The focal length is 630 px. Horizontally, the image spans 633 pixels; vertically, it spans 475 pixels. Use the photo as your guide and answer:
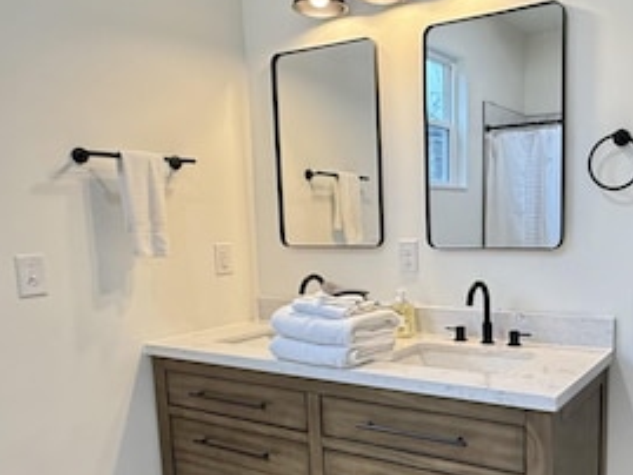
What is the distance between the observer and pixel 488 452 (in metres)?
1.52

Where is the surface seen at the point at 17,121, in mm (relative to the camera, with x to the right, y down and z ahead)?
(-831, -319, 2113)

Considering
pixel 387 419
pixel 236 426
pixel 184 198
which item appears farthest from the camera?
pixel 184 198

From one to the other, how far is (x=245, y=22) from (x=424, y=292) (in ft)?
4.37

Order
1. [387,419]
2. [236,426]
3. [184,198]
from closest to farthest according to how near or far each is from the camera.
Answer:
[387,419]
[236,426]
[184,198]

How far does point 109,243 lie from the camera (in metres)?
2.30

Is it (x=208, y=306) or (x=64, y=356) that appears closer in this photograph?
(x=64, y=356)

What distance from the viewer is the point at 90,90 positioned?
2279 millimetres

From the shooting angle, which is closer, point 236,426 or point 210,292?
point 236,426

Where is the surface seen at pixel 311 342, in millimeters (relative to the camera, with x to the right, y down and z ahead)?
(2, 317, 1871)

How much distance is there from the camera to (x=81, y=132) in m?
2.25

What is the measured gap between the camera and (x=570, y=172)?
191 centimetres

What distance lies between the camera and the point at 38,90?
7.09 feet

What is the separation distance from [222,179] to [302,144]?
13.8 inches

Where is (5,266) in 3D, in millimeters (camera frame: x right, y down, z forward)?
(-866, 106, 2062)

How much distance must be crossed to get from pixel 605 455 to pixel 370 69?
159 centimetres

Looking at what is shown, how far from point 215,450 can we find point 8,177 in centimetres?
105

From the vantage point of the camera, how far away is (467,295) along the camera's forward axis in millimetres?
2152

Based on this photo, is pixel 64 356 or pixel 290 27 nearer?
pixel 64 356

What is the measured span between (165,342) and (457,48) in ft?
4.78

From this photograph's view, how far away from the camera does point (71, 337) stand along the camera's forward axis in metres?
2.19

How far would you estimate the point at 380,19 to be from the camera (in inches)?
92.4

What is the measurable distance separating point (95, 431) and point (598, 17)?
2.10 metres
